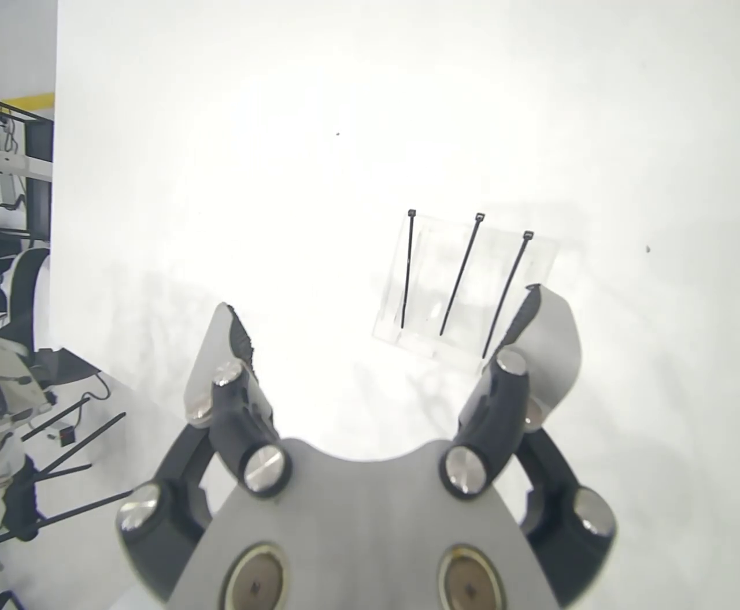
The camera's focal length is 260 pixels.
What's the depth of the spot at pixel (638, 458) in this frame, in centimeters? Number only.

16.8

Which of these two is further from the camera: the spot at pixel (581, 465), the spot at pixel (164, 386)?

spot at pixel (164, 386)

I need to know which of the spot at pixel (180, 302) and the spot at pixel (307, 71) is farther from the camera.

spot at pixel (180, 302)

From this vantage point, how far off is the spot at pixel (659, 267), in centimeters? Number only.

16.0

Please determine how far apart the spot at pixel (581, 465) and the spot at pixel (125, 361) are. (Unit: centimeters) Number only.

56.6

